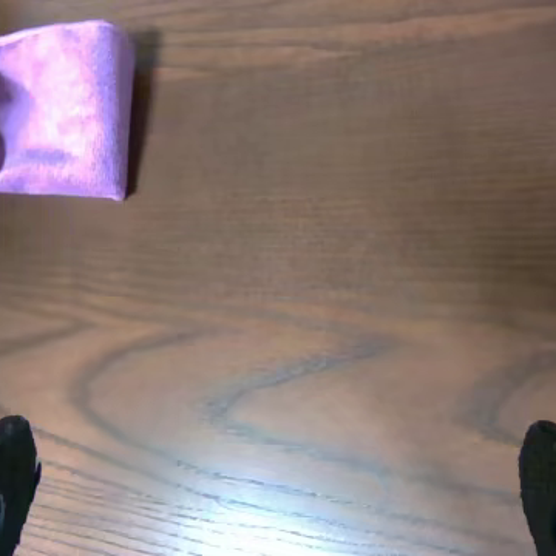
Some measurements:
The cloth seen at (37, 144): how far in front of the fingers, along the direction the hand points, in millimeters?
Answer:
Roughly 283 millimeters.
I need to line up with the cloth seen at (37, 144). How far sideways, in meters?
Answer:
0.166 meters left.
